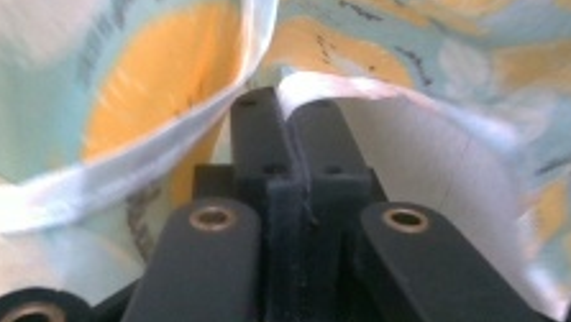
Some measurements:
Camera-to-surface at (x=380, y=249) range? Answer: 7.5 centimeters
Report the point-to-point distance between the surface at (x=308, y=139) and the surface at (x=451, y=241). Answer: 3.4 centimeters
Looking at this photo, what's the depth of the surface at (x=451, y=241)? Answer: 7.8 centimeters
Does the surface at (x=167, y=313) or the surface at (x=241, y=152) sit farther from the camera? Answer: the surface at (x=241, y=152)
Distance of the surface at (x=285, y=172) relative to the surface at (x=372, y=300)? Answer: 2.5 centimeters
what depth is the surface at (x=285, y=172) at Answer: 9.1 centimeters
